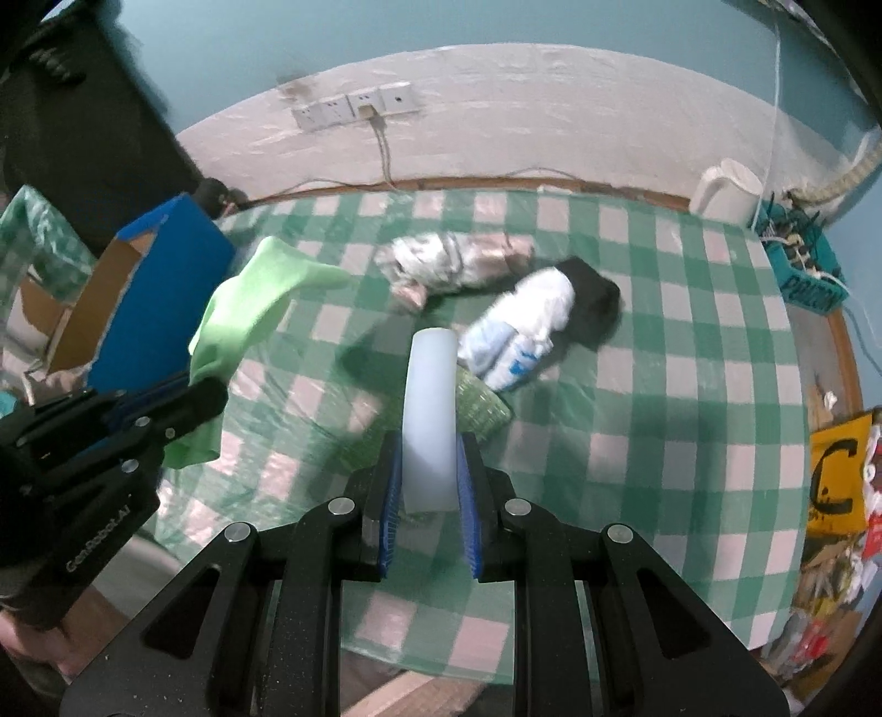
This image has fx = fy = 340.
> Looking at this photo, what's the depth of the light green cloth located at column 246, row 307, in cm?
~13.6 centimetres
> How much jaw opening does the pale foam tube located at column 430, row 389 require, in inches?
~0.7 inches
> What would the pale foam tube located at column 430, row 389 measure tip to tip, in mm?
~67 millimetres
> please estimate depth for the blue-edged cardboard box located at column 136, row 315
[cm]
~23.2 centimetres
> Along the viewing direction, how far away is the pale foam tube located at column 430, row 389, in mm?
~121 millimetres
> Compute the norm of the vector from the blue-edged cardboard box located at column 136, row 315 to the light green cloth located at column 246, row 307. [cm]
~21.6 centimetres
